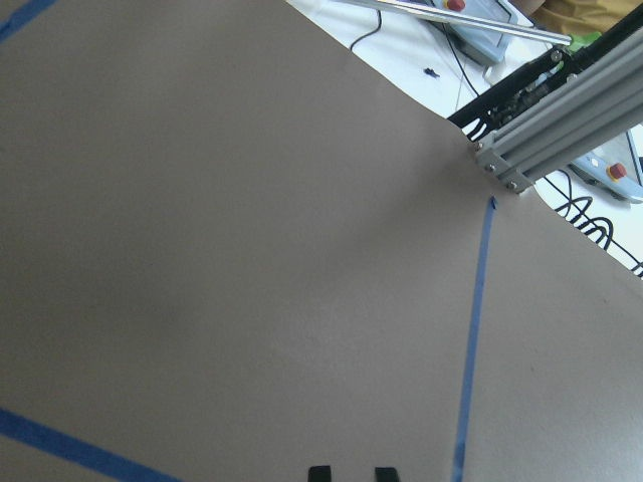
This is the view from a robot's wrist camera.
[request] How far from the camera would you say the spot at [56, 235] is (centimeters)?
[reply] about 25.2 centimeters
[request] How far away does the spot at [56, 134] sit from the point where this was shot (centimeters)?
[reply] about 27.4 centimeters
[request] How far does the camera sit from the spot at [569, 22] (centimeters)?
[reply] about 116.9 centimeters
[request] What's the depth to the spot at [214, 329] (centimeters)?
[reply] about 27.6 centimeters
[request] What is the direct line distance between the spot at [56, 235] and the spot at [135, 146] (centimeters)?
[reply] about 7.7 centimeters
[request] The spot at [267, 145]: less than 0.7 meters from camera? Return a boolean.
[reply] true
